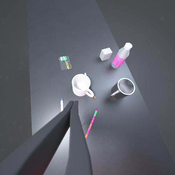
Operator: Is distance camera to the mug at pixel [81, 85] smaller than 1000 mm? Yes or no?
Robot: yes
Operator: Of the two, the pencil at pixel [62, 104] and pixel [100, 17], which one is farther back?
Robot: pixel [100, 17]
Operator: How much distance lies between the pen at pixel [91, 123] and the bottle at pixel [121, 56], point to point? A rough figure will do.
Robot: 337 mm
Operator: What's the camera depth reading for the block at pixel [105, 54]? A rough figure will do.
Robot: 466 mm
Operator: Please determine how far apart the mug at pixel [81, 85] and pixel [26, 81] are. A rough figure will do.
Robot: 1263 mm
